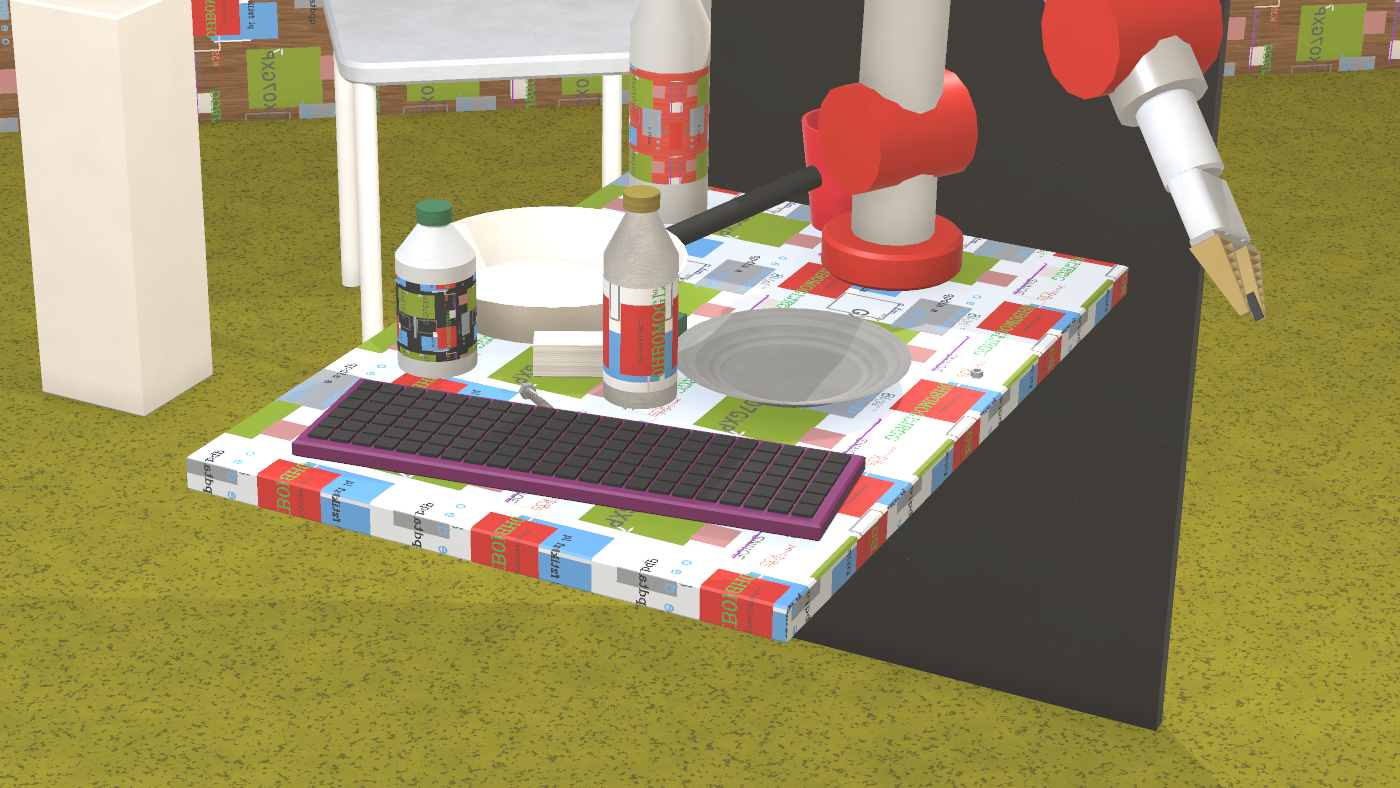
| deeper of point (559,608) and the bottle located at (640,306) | point (559,608) |
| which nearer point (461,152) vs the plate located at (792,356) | the plate located at (792,356) |
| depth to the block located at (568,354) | 2.4 meters |
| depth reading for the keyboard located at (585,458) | 2.3 meters |
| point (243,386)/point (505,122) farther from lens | point (505,122) |
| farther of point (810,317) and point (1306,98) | point (1306,98) |
